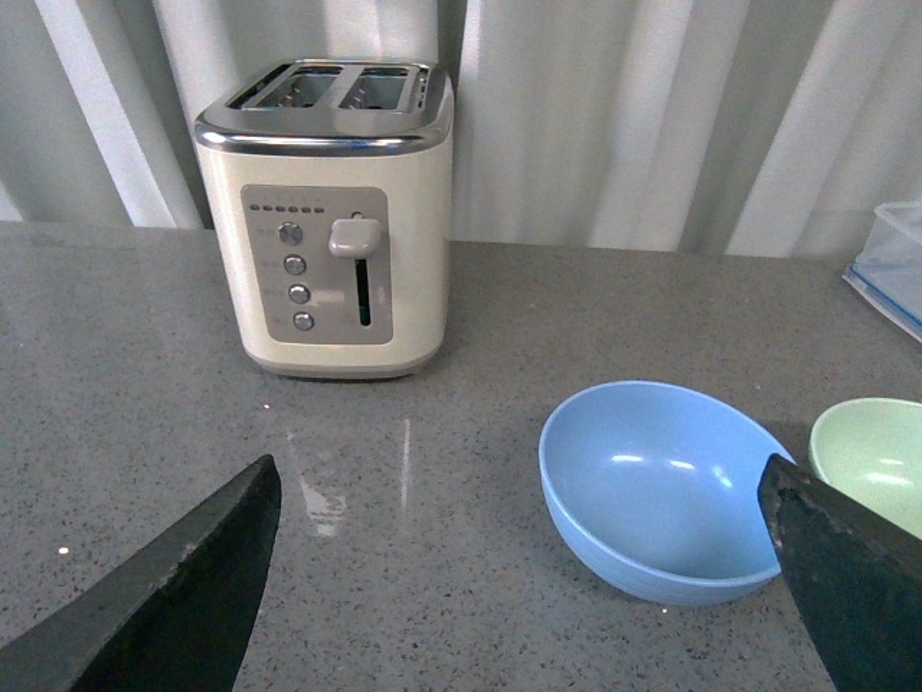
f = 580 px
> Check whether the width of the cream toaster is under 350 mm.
Yes.
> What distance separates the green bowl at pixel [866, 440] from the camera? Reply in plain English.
The green bowl at pixel [866, 440] appears at a camera distance of 345 mm.
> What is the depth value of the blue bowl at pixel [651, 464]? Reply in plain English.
From the viewpoint of this photo, the blue bowl at pixel [651, 464] is 348 mm away.
